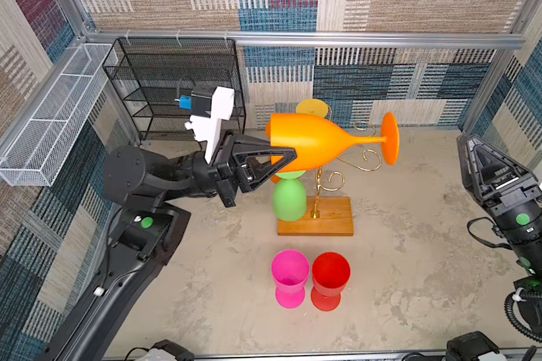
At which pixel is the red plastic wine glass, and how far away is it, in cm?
(331, 270), 78.0 cm
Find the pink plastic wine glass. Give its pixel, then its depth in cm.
(290, 268), 81.6 cm
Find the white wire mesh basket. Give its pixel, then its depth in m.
(36, 158), 0.713 m
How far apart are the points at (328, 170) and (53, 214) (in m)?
0.765
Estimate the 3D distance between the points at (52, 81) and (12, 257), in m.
0.396
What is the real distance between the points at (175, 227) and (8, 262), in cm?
49.5
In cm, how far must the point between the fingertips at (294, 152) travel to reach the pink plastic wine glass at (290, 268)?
45.1
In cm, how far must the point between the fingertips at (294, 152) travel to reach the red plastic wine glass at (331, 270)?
42.7
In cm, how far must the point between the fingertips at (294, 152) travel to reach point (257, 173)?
6.0
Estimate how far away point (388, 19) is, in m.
0.959
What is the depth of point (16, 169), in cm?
67.9
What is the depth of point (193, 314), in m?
0.847
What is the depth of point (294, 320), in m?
0.834
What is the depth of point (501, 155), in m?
0.433
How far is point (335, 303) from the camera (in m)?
0.860
